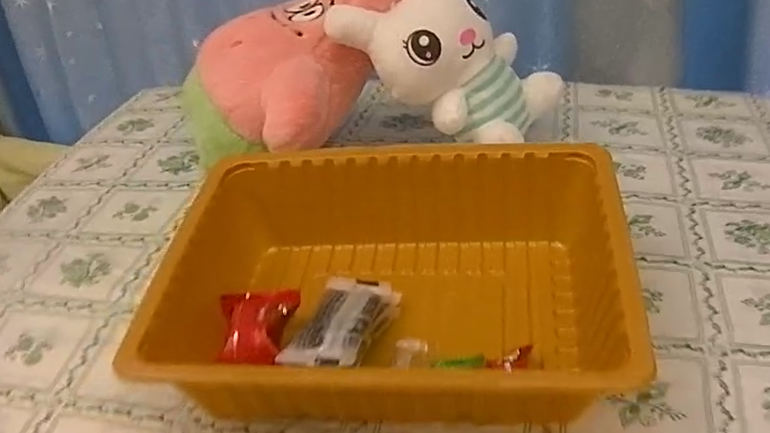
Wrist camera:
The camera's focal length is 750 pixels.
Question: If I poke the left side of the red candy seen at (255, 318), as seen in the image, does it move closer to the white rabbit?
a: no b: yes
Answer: b

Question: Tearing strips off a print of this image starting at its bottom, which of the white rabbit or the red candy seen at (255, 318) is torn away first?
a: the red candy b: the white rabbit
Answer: a

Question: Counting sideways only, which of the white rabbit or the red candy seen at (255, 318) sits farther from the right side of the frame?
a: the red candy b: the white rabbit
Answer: a

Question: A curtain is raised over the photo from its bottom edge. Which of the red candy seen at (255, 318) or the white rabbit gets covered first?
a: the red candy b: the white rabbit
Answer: a

